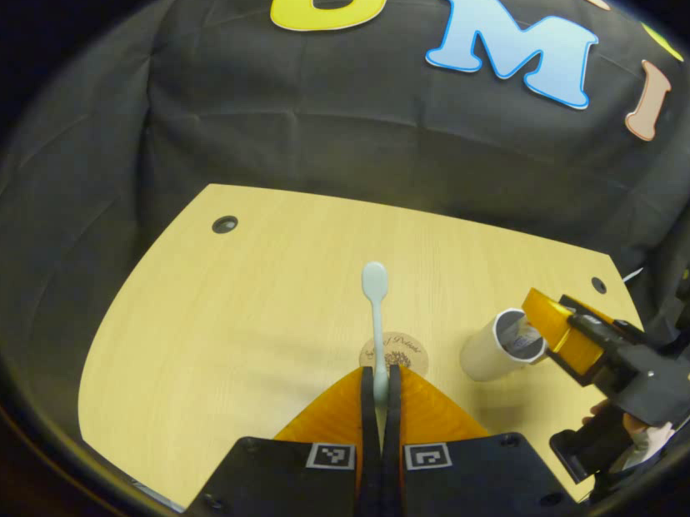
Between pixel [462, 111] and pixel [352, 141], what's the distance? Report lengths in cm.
Estimated: 29 cm.
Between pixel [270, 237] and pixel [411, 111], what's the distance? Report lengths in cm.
Estimated: 46 cm.
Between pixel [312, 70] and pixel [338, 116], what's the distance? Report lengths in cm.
Estimated: 16 cm.
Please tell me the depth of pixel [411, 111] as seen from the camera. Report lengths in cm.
Approximately 53 cm.
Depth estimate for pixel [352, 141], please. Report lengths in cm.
Pixel [352, 141] sits about 62 cm away.
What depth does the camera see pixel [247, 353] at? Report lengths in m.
0.36 m.
